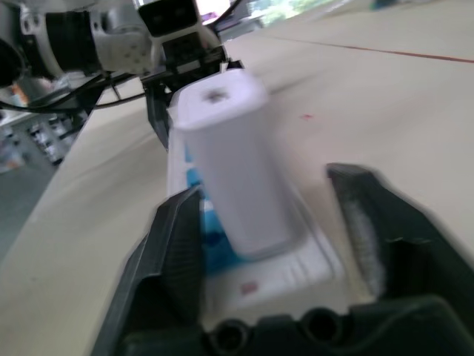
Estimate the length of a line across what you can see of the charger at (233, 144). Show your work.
Actual size ~ 6.1 cm
Edge pixels: (208, 78), (276, 253)
Size in pixels = sqrt((276 - 208)**2 + (253 - 78)**2) = 188 px
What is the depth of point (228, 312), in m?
0.083
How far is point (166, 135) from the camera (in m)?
0.232
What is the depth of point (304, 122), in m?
0.231
